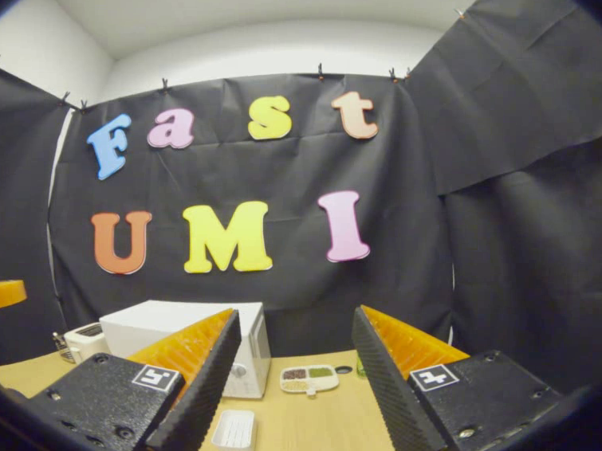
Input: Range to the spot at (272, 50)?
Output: 1.294 metres
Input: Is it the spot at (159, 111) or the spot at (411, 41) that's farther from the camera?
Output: the spot at (411, 41)
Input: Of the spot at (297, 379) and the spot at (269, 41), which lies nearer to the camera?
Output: the spot at (297, 379)
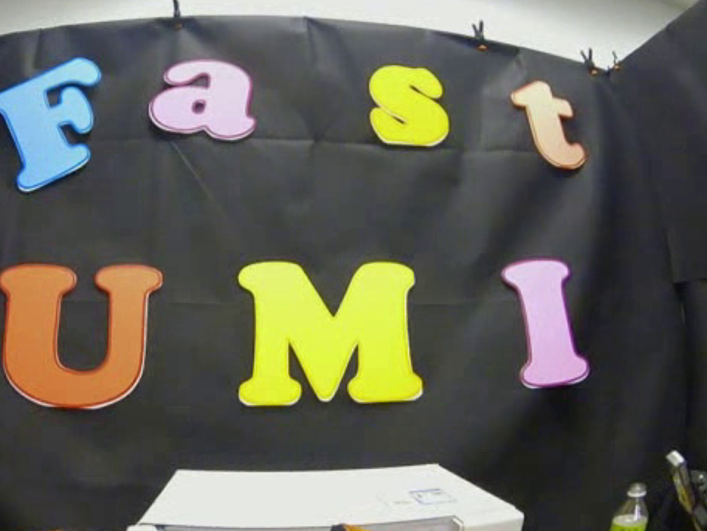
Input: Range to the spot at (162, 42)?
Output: 0.973 metres
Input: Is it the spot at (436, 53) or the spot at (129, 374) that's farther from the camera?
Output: the spot at (436, 53)
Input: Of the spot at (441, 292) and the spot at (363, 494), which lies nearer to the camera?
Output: the spot at (363, 494)
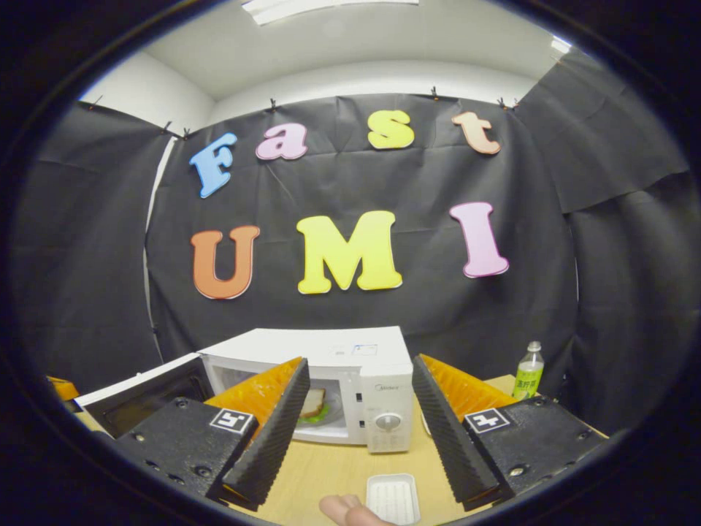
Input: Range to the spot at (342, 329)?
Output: 0.734 metres
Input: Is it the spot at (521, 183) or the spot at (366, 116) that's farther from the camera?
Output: the spot at (366, 116)
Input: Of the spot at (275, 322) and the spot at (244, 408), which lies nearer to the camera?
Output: the spot at (244, 408)
